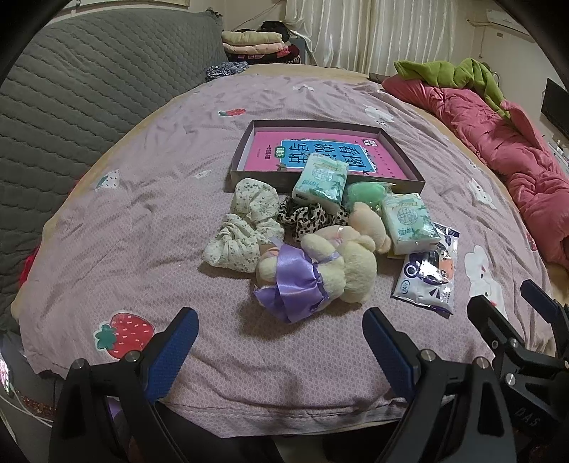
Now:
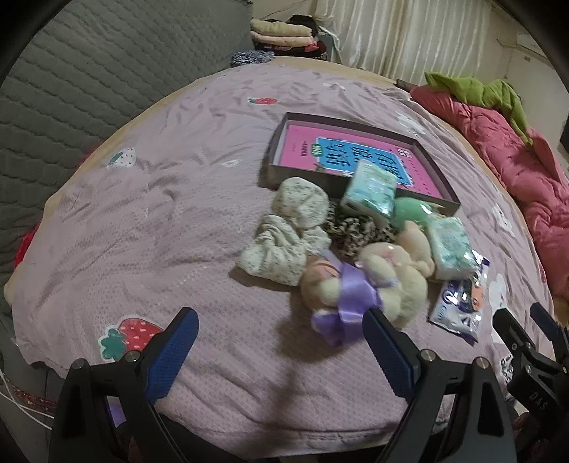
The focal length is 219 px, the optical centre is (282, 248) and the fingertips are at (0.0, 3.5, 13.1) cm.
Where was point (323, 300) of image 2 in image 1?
[263, 277]
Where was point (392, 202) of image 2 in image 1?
[341, 188]
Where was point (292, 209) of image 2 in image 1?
[244, 206]
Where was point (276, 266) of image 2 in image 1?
[232, 256]
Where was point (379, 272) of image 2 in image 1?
[316, 249]
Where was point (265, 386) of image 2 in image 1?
[229, 362]
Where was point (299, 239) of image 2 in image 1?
[254, 231]
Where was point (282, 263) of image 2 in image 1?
[237, 252]
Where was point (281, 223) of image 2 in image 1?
[237, 220]
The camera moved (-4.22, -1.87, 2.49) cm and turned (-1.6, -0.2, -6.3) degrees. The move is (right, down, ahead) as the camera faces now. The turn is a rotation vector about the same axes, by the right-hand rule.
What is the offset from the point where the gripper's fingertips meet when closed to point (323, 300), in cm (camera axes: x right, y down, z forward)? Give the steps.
In image 1: (263, 277)
Lens distortion: small
With the camera's turn undone = (263, 277) rotated by (1.6, 0.2, 6.3) degrees = (261, 269)
Disparity in x = 261 - 323 = -62 px
Pixels from centre = 261 - 282 = -21 px
Depth = (focal length · move right - pixels from centre · move ahead) / disparity = (219 · (-4.22) - (-21) · 2.49) / (-62) = (-924.18 - (-52.29)) / (-62) = -871.89 / (-62) = 14.1 cm
Right of the camera = (x - centre x) · depth / focal length = (323 - 282) · 14.1 / 219 = 2.6 cm
Down from the camera = (y - centre y) · depth / focal length = (300 - 248) · 14.1 / 219 = 3.3 cm
From the fingertips = (right, down, depth) - fingertips = (2.6, 3.3, 14.1) - (0.0, 3.5, 13.1) = (2.6, -0.2, 1.0) cm
Between the fingers? maybe
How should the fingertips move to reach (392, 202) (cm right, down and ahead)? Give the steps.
In image 1: (341, 188)
Lens distortion: too large to triangulate
Estimated depth ≈ 21.1 cm
Right of the camera ≈ 11.9 cm
Down from the camera ≈ -5.0 cm
From the fingertips = (right, down, depth) - fingertips = (11.9, -5.0, 21.1) - (0.0, 3.5, 13.1) = (11.9, -8.5, 8.0) cm
Between the fingers? no
